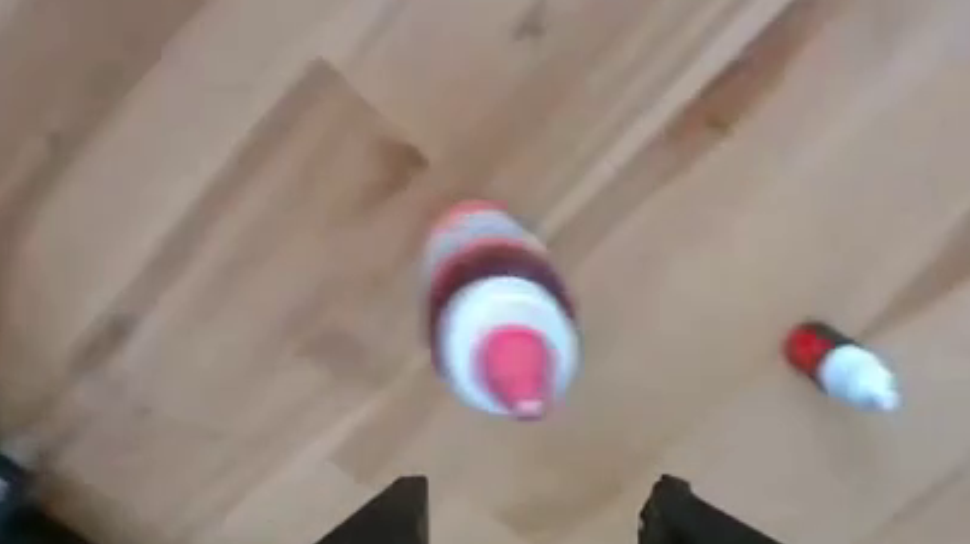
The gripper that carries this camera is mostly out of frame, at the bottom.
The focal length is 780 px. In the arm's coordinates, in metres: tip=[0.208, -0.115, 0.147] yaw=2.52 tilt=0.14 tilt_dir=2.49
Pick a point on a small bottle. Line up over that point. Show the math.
Small bottle: pixel (846, 369)
Going straight down, the gripper lands at: (500, 412)
Error right in the picture ≈ 0.120 m
Error up in the picture ≈ -0.021 m, ignoring height (the point only appears above the landing spot because of the viewpoint)
Picture right, in the arm's axes = (cos(yaw), sin(yaw)) = (cos(2.52), sin(2.52)) = (-0.813, 0.582)
Picture up, in the arm's axes = (-sin(yaw), cos(yaw)) = (-0.582, -0.813)
Move = error right × picture right + error up × picture up = 0.120 × (-0.813, 0.582) + (-0.021) × (-0.582, -0.813) = (-0.085, 0.087) m
Target = tip + move = (0.208, -0.115) + (-0.085, 0.087) = (0.123, -0.028) m
Distance to move = √((-0.085)² + 0.087²) = 0.122 m
Lined up before moving (within 0.02 m)? 0.122 ≥ 0.02, so no
